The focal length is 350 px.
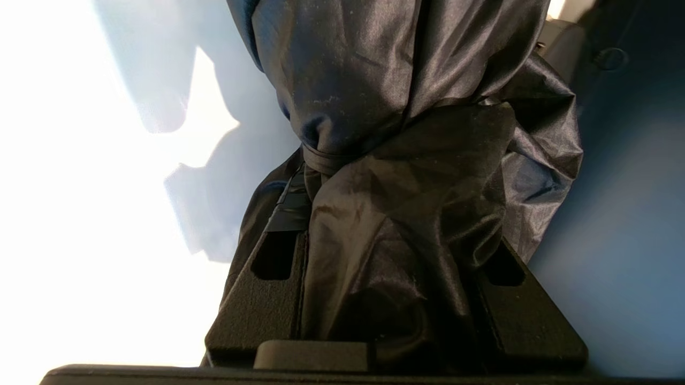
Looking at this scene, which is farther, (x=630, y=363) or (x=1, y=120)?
(x=630, y=363)

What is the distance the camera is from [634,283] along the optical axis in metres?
0.371

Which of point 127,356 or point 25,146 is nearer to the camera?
point 25,146

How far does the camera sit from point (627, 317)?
386mm

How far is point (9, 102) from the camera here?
0.645 feet

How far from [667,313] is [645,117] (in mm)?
205

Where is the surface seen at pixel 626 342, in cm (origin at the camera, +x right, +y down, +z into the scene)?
(32.6, 16.9, 39.3)

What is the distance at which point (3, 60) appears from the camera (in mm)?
185

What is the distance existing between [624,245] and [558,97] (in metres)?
0.350

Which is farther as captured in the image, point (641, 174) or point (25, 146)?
point (641, 174)

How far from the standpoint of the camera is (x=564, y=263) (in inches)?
16.88

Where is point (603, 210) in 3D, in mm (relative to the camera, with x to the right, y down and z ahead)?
(287, 16, 375)

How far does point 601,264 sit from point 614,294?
37mm

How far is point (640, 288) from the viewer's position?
36.7 cm

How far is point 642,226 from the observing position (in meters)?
0.349

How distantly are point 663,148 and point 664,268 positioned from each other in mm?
124

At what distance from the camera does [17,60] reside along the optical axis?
0.186 meters

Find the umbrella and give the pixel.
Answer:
(407, 160)
